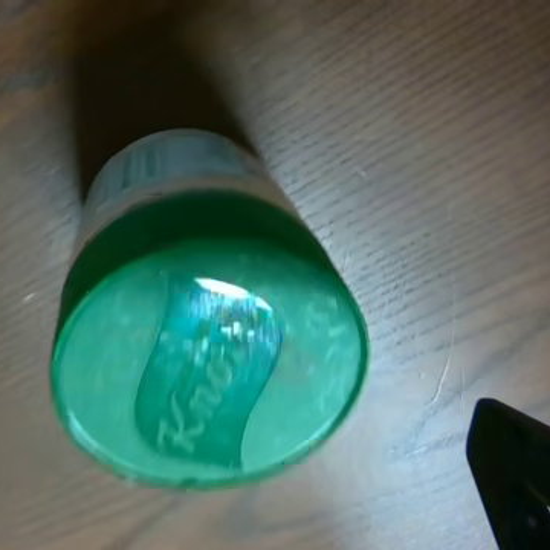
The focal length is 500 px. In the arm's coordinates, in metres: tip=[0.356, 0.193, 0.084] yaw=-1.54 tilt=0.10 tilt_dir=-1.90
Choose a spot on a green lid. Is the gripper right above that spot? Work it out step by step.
Green lid: pixel (210, 352)
Going straight down, the gripper lands at: (200, 416)
Gap right in the picture ≈ 0.001 m
Gap up in the picture ≈ 0.016 m
Picture right, in the arm's axes = (cos(yaw), sin(yaw)) = (cos(-1.54), sin(-1.54)) = (0.031, -1.000)
Picture up, in the arm's axes = (-sin(yaw), cos(yaw)) = (1.000, 0.031)
Move = gap right × picture right + gap up × picture up = 0.001 × (0.031, -1.000) + 0.016 × (1.000, 0.031) = (0.016, -0.001) m
New position = tip + move = (0.356, 0.193) + (0.016, -0.001) = (0.372, 0.192) m
Length of the move = √(0.016² + (-0.001)²) = 0.016 m
Lined up (within 0.02 m)? 0.016 < 0.02, so yes
